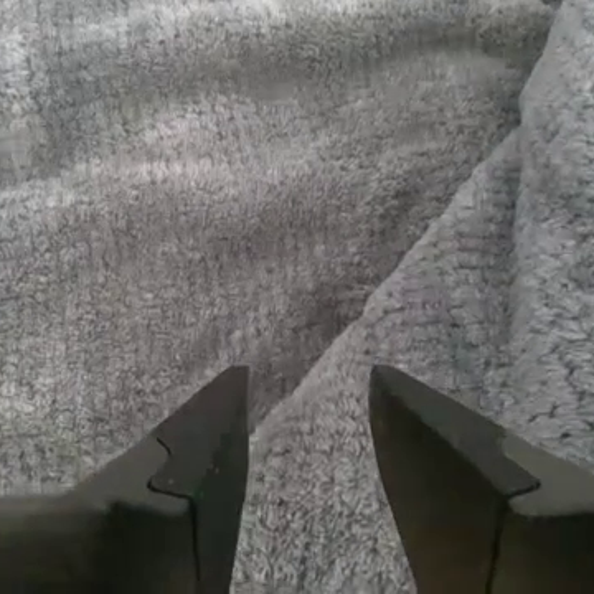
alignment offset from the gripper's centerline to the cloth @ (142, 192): 63 millimeters left and 22 millimeters up
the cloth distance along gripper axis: 131 millimeters
